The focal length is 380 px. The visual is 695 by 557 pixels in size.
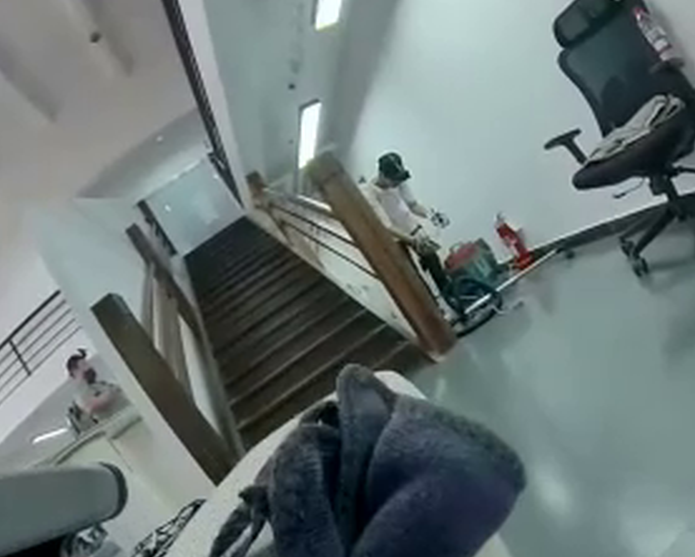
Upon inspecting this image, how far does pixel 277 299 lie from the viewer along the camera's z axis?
3404 millimetres

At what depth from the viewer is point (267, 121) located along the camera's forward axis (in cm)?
400.3

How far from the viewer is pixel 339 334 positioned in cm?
255.9

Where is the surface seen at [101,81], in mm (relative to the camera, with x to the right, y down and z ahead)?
(-3929, -3409, 5654)

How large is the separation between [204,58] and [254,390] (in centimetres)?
242.4

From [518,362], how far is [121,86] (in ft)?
23.867

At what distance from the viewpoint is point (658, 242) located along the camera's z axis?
1.482 meters

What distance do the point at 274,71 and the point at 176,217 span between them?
524.2cm

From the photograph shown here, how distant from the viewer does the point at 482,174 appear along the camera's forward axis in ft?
9.710

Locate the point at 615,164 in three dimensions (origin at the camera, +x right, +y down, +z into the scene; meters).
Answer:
(0.983, -0.482, 1.273)

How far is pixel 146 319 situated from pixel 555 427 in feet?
8.454

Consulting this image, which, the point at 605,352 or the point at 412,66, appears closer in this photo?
the point at 605,352

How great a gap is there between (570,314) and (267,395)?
1.851 m

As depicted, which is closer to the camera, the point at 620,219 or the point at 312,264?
the point at 620,219

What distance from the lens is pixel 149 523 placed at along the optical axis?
159.6 centimetres

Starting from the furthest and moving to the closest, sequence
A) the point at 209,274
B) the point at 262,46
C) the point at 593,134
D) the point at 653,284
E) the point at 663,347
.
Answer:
the point at 209,274 > the point at 262,46 > the point at 593,134 > the point at 653,284 > the point at 663,347

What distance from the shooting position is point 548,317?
1540mm

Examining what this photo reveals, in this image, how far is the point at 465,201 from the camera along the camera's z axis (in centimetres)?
334.7

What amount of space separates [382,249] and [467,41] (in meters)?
1.540

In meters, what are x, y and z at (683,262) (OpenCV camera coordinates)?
(1.224, -0.138, 1.142)

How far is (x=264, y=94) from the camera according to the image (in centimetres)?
356.1

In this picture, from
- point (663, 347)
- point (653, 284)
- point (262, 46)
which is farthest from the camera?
point (262, 46)

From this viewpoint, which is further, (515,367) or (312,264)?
(312,264)
